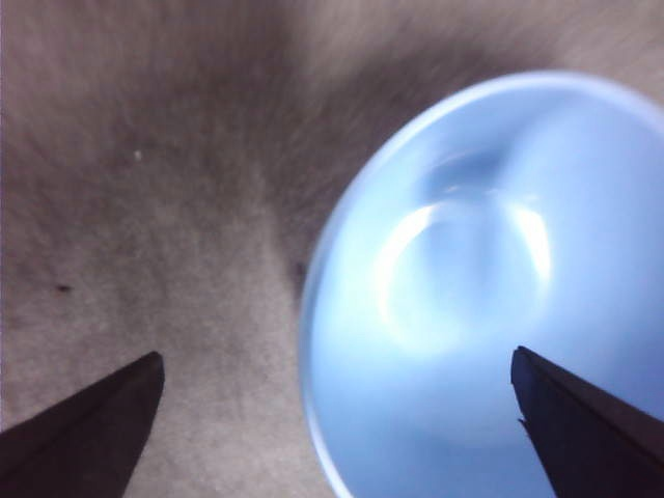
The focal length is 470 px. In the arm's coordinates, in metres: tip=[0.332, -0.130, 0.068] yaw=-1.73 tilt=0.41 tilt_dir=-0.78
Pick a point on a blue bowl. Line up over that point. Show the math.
Blue bowl: pixel (501, 227)
Spot straight below the gripper: (326, 345)
Gap right in the image ≈ 0.071 m
Gap up in the image ≈ 0.036 m
Image right, in the arm's axes = (cos(yaw), sin(yaw)) = (cos(-1.73), sin(-1.73)) = (-0.159, -0.987)
Image up, in the arm's axes = (-sin(yaw), cos(yaw)) = (0.987, -0.159)
Move = gap right · image right + gap up · image up = 0.071 · (-0.159, -0.987) + 0.036 · (0.987, -0.159) = (0.024, -0.076) m
New position = tip + move = (0.332, -0.130) + (0.024, -0.076) = (0.356, -0.206) m
Distance to move = √(0.024² + (-0.076)²) = 0.080 m
Lined up before moving (within 0.02 m)? 0.080 ≥ 0.02, so no
